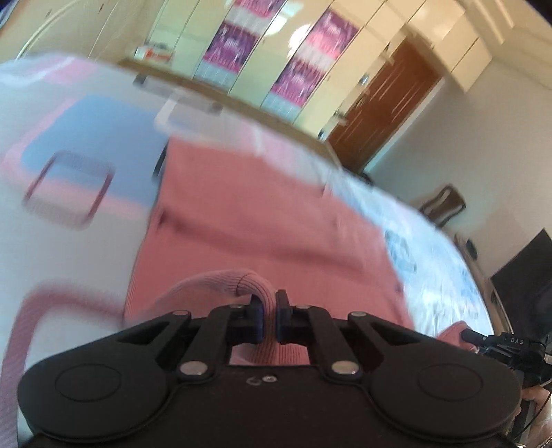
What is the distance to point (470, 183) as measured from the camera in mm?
2159

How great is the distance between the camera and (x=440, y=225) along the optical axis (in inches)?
94.60

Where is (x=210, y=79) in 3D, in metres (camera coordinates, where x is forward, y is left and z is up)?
(2.149, 0.598, 1.524)

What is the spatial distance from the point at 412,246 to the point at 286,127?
5.303 ft

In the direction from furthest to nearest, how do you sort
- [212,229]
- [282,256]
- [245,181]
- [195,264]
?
[245,181]
[282,256]
[212,229]
[195,264]

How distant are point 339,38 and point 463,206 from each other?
2172 millimetres

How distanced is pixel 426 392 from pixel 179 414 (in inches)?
2.26

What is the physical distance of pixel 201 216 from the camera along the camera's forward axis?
33.6cm

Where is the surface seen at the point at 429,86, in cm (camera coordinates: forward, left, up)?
(268.7, -226.5, 210.2)

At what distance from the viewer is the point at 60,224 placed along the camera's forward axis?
0.712ft

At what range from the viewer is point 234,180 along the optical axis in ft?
1.412

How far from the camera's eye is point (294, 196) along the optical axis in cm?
50.5

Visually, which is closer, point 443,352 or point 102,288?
point 443,352

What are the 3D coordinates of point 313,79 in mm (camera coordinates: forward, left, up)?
(2274, -437, 1597)

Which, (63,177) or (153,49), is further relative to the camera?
(153,49)

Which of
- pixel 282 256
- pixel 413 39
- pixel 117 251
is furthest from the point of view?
pixel 413 39

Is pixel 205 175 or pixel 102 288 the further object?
pixel 205 175

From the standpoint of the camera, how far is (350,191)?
2.324ft

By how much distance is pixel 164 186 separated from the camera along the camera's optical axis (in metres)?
0.336

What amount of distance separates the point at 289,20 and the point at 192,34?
92.0cm

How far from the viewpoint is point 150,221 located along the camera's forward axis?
29.2 centimetres

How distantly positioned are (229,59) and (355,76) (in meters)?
1.328

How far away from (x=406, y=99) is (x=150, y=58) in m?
3.220
